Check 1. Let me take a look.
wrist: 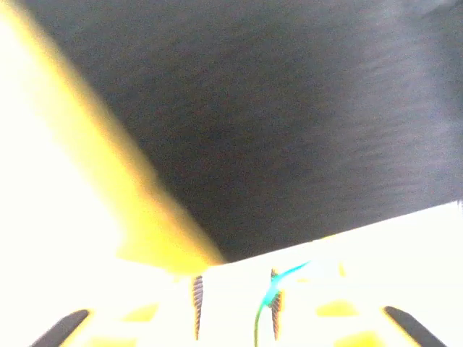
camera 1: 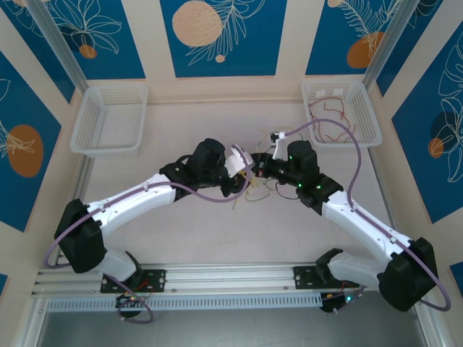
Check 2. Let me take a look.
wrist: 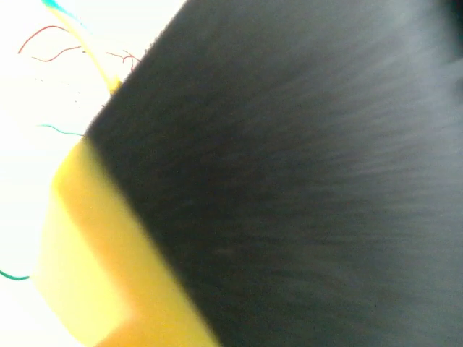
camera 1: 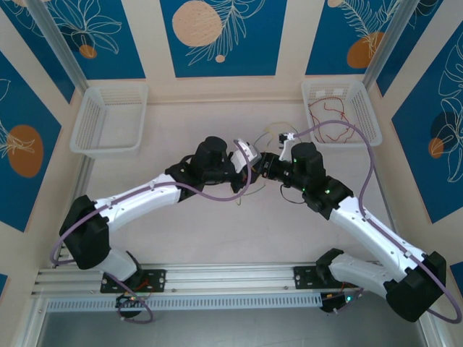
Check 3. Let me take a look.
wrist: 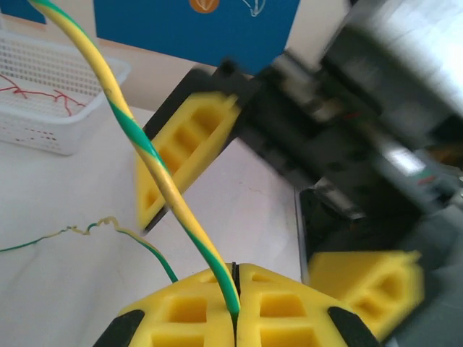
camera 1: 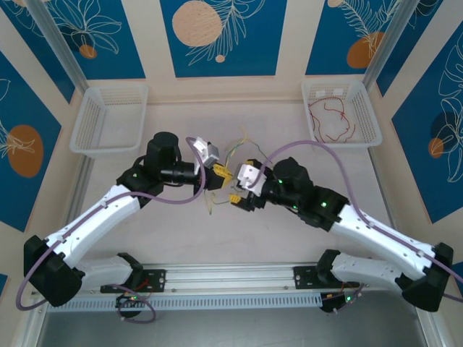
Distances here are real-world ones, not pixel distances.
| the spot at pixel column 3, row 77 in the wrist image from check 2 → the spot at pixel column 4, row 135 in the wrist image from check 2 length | 13.7 centimeters |
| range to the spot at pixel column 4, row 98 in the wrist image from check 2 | 45.4 centimeters |
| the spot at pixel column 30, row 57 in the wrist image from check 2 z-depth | 51.3 centimeters |
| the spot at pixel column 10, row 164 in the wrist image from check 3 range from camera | 47.5 centimeters |
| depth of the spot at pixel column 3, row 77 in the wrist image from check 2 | 47.5 centimeters |
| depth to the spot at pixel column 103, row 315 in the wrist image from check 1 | 6.2 centimeters |
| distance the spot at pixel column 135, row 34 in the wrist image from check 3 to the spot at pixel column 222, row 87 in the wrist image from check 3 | 61.2 centimeters |
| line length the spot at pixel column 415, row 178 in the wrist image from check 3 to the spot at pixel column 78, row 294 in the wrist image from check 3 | 38.4 centimeters |
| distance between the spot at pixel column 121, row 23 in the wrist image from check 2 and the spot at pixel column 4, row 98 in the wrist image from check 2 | 25.2 centimeters |
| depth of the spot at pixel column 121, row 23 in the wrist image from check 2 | 55.5 centimeters |
